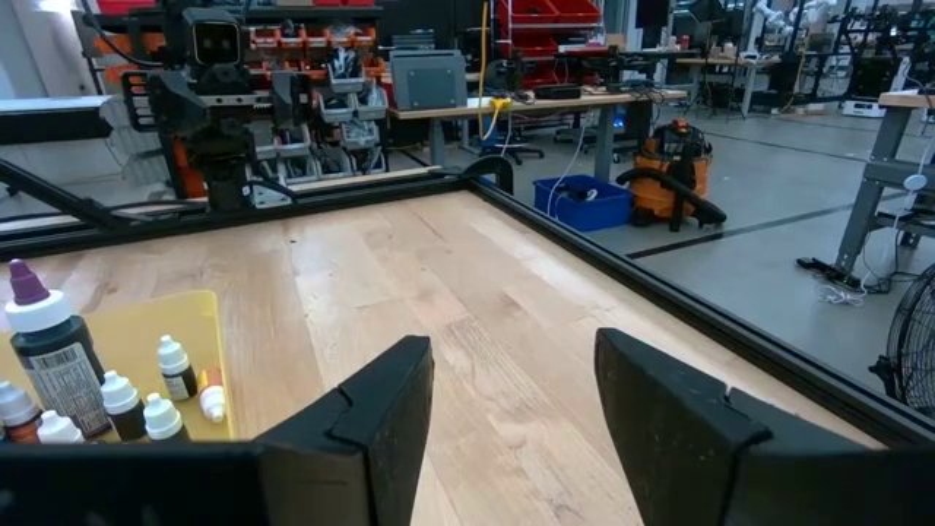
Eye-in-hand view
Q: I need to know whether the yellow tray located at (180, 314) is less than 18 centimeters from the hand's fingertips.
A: no
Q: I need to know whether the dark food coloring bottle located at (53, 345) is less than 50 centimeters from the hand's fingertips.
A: yes
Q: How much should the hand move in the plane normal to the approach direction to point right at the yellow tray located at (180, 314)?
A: left 21.9 centimeters and down 9.7 centimeters
